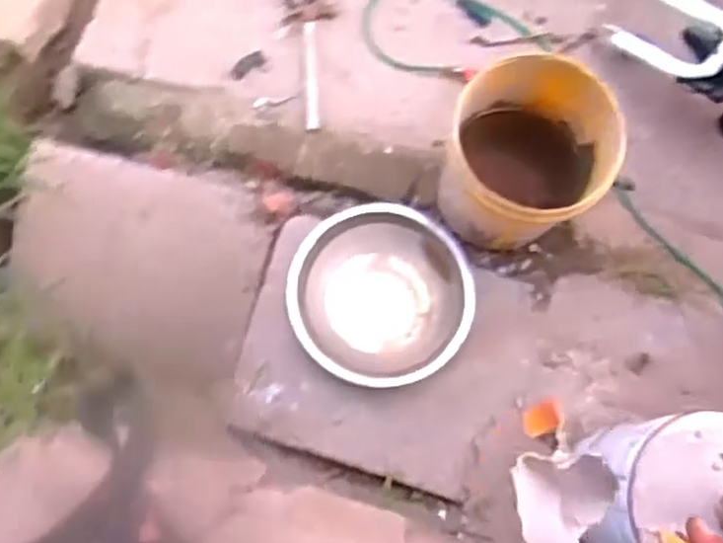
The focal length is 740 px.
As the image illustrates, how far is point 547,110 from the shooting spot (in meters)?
1.533

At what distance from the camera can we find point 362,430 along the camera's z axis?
156.9cm

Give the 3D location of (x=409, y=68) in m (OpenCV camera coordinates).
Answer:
(0.118, -0.498, 1.818)

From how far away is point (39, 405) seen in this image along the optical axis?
1.511 m

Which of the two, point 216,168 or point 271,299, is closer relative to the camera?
point 271,299

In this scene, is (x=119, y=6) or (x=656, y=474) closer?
(x=656, y=474)

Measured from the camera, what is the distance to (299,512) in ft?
4.437

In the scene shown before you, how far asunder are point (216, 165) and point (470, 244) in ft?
2.097

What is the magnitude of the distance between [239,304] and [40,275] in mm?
479

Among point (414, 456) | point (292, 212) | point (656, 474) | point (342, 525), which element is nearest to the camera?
point (656, 474)

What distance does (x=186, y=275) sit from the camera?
1.720 m

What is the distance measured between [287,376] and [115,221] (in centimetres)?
55.2

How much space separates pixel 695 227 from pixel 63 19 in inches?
65.99

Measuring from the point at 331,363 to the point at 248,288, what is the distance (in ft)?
1.019

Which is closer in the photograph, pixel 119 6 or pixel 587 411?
pixel 587 411

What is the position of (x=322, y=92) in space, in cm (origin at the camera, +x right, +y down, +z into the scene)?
(-9.6, -43.1, 176.9)

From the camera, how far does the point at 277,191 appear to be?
1.762m

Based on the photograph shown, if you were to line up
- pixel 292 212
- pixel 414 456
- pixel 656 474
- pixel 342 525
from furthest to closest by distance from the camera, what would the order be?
pixel 292 212, pixel 414 456, pixel 342 525, pixel 656 474

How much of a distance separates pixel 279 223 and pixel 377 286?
0.915 ft

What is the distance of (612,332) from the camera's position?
1.663 metres

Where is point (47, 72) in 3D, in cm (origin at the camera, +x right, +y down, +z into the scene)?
(-81.8, -51.9, 187.8)

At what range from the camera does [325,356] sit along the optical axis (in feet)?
5.070

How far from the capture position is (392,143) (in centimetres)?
180.0
